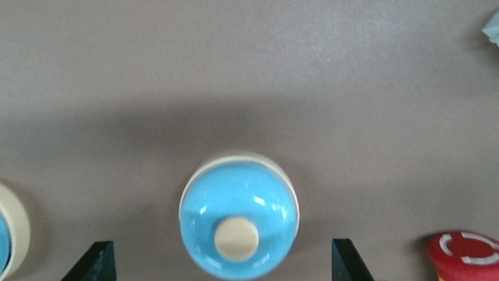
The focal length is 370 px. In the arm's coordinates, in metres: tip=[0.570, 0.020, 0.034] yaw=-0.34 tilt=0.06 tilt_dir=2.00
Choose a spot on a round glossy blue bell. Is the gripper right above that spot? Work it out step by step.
Round glossy blue bell: pixel (239, 218)
Going straight down, the gripper lands at: (223, 245)
Offset right in the image: about 0.008 m
Offset up in the image: about 0.011 m
Image right, in the arm's axes = (cos(yaw), sin(yaw)) = (cos(-0.34), sin(-0.34)) = (0.943, -0.333)
Image up, in the arm's axes = (-sin(yaw), cos(yaw)) = (0.333, 0.943)
Move = offset right * image right + offset up * image up = 0.008 * (0.943, -0.333) + 0.011 * (0.333, 0.943) = (0.011, 0.008) m
Target = tip + move = (0.570, 0.020) + (0.011, 0.008) = (0.581, 0.028) m
Distance to move = sqrt(0.011^2 + 0.008^2) = 0.014 m
Lined up (within 0.02 m)? 0.014 < 0.02, so yes
